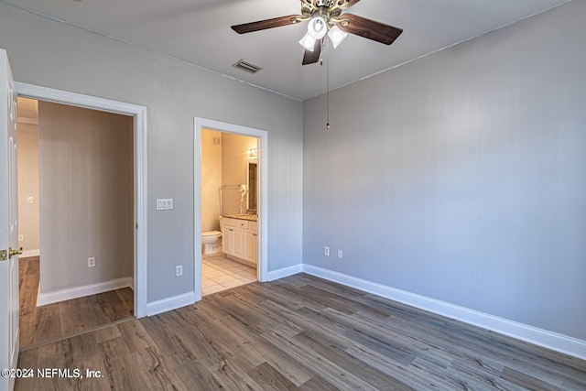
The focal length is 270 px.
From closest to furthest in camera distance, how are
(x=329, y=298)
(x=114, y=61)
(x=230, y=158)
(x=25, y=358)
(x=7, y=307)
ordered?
(x=7, y=307)
(x=25, y=358)
(x=114, y=61)
(x=329, y=298)
(x=230, y=158)

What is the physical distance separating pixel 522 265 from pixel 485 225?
0.42 meters

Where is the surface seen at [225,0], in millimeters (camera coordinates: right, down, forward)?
(-520, -1507, 2068)

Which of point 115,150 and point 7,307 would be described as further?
point 115,150

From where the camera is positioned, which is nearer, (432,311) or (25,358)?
(25,358)

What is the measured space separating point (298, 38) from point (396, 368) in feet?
9.66

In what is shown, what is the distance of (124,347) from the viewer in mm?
2234

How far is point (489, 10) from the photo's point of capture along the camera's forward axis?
2.18 meters

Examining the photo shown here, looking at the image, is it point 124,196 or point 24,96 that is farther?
point 124,196

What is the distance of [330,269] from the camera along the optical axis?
3920 millimetres

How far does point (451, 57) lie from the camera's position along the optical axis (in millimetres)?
2715

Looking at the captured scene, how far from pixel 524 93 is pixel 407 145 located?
1062 millimetres

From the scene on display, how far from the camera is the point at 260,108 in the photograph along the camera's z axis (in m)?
3.76

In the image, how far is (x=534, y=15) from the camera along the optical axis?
2.24m

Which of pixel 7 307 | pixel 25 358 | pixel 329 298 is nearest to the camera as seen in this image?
pixel 7 307

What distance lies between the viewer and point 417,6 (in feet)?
7.00

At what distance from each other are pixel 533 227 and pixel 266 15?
9.52ft

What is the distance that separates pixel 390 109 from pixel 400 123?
0.22 meters

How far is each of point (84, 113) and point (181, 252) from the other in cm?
217

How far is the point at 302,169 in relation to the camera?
14.2 ft

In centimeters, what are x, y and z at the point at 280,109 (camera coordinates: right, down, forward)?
(-19, -129, 402)

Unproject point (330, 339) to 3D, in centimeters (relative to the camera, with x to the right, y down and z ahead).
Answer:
(33, 128, 238)

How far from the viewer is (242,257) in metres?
4.66
